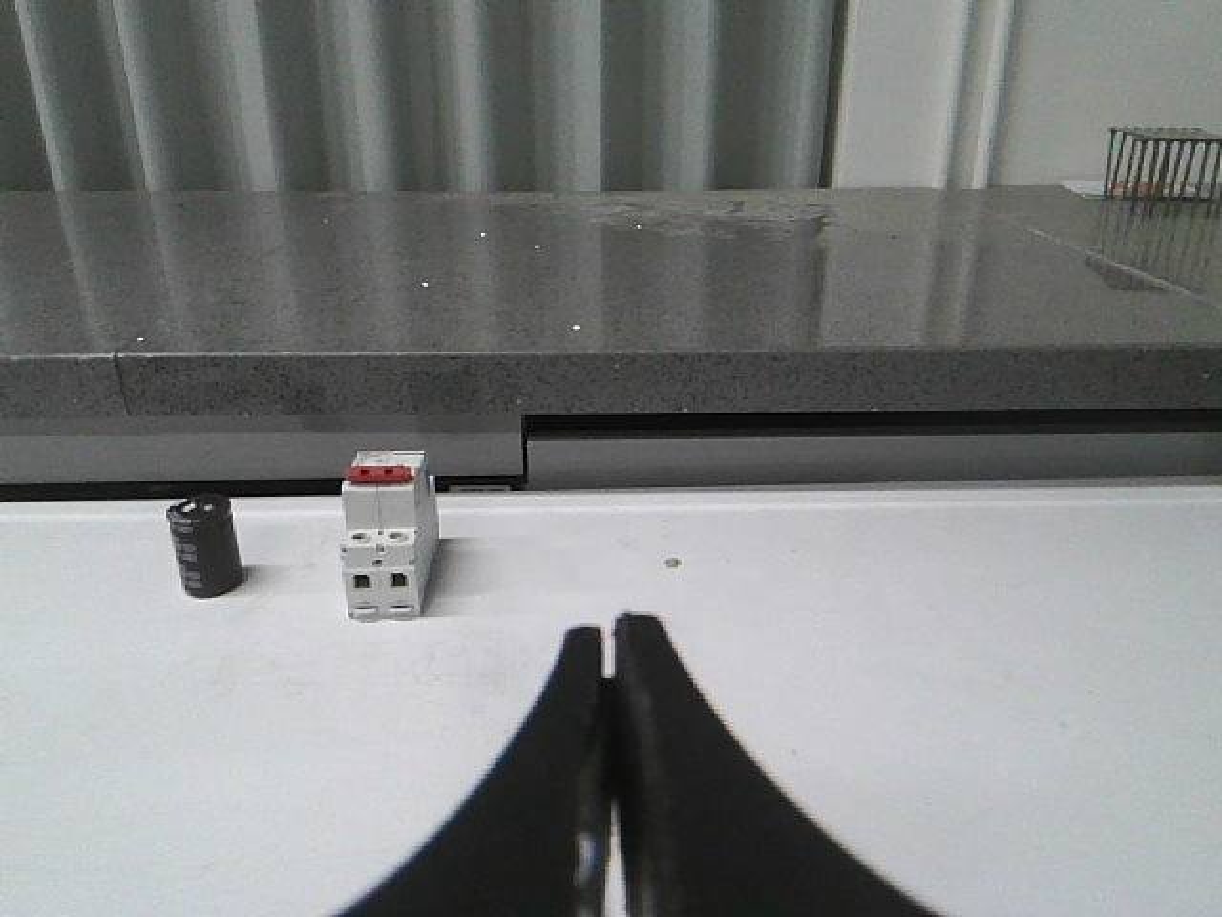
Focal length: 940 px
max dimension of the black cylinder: 5.1 cm
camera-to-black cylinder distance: 45.7 cm
